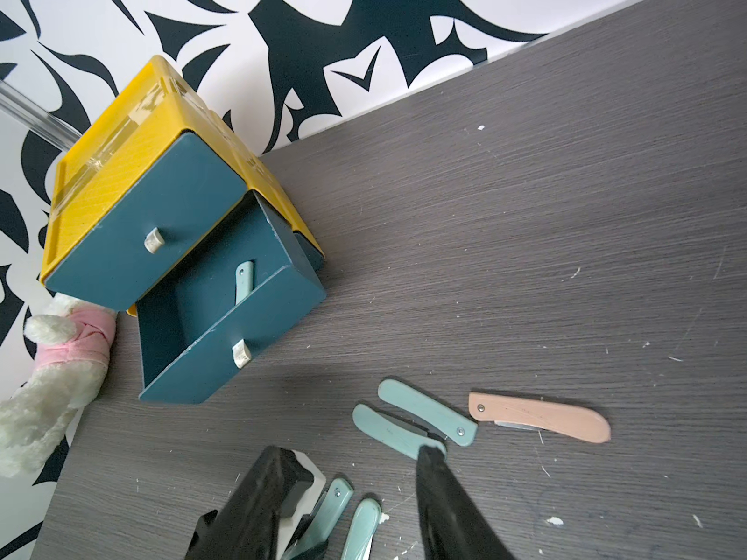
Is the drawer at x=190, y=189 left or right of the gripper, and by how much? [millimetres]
That's 151mm to the left.
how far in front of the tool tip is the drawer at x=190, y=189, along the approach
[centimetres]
Roughly 22cm ahead of the tips.
